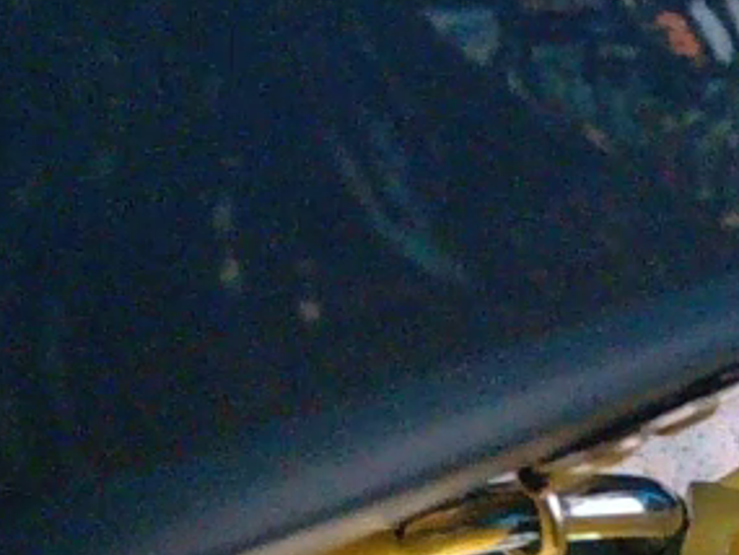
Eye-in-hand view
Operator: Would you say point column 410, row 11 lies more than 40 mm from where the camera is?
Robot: yes
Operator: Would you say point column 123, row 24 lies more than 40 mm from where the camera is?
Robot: yes
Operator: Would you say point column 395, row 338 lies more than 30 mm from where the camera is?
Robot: yes
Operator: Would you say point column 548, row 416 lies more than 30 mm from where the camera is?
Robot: yes
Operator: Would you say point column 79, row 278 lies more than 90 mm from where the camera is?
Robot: no
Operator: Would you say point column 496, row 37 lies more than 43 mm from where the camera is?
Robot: yes
